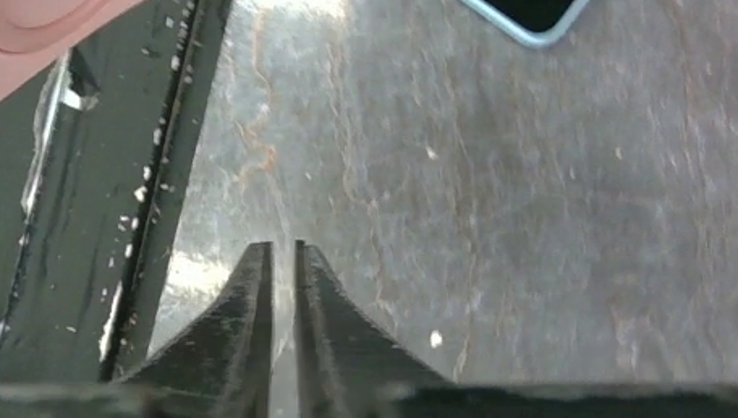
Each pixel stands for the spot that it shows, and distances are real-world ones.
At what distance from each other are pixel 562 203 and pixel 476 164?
4.9 centimetres

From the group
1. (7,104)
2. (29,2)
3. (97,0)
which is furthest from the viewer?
(7,104)

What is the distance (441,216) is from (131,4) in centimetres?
23.8

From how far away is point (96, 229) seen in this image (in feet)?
1.232

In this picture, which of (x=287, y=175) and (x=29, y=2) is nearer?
(x=29, y=2)

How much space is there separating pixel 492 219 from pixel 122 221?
20.2 cm

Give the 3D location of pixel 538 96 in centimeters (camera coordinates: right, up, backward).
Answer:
(8.8, 6.0, -37.8)

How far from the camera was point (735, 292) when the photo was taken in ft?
1.253

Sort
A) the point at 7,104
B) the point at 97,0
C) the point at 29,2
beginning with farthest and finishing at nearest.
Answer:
1. the point at 7,104
2. the point at 97,0
3. the point at 29,2

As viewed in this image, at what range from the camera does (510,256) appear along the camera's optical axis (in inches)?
14.95

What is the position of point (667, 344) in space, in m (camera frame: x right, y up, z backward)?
(0.153, -0.070, -0.382)

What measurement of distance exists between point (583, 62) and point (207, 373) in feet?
1.108

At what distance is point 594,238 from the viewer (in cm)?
38.0

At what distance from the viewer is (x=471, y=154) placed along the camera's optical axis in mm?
378

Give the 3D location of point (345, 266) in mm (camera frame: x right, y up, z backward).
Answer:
(-14, -31, -379)

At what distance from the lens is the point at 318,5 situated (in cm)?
37.5

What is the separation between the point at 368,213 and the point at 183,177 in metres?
0.103

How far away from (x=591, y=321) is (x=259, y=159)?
195mm

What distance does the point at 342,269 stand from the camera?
14.90 inches

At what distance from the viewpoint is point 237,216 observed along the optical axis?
0.377m

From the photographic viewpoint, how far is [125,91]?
37.3 cm

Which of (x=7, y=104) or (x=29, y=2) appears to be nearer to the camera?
(x=29, y=2)
